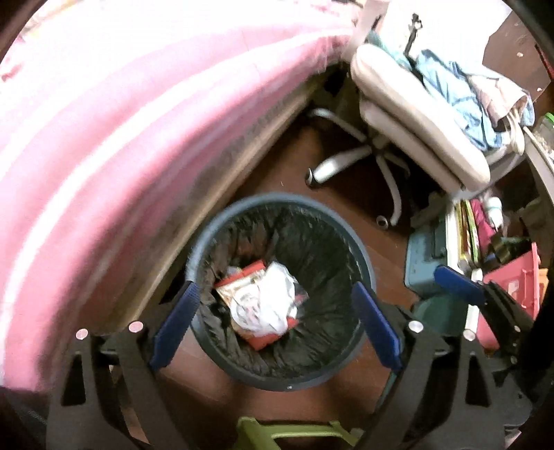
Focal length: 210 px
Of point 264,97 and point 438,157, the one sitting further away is point 438,157.
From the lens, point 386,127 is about 0.403 metres away.
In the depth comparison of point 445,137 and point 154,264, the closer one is point 154,264.
